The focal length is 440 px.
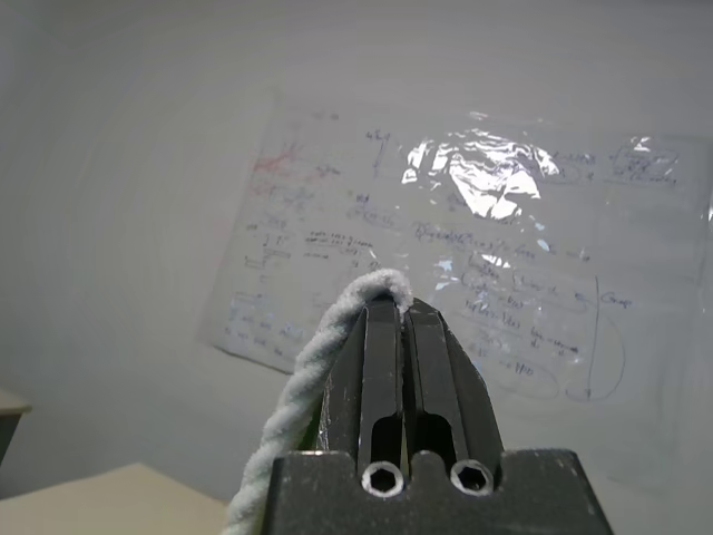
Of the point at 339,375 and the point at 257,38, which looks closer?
the point at 339,375

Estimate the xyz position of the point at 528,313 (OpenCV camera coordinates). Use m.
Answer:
(0.473, 0.125, 1.170)

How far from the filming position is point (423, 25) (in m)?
1.469

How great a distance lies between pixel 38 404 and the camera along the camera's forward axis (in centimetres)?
148.5

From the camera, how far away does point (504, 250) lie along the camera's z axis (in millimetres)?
1226

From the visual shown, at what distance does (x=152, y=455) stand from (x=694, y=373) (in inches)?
59.05

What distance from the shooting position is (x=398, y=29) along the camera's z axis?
1.489 meters

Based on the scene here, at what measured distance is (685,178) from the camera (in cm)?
113.7

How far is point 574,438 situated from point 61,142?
80.69 inches

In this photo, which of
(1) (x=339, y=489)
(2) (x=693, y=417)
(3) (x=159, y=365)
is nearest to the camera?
(1) (x=339, y=489)

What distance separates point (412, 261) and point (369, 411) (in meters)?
1.220

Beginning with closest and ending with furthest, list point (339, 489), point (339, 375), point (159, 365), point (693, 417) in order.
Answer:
point (339, 489), point (339, 375), point (693, 417), point (159, 365)

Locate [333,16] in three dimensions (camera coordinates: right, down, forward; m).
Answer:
(-0.063, -0.902, 1.570)

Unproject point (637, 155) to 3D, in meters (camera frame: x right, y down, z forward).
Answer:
(0.780, -0.303, 1.184)

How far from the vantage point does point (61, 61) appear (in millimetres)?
1844

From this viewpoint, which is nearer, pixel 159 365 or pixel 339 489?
pixel 339 489

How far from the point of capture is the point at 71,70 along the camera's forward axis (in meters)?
1.816

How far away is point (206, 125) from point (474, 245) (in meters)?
1.035

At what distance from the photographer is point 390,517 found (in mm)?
58

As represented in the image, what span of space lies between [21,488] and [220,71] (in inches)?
62.35

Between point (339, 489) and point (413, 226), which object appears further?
point (413, 226)

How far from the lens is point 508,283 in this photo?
1.202 m

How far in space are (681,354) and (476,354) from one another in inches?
18.98
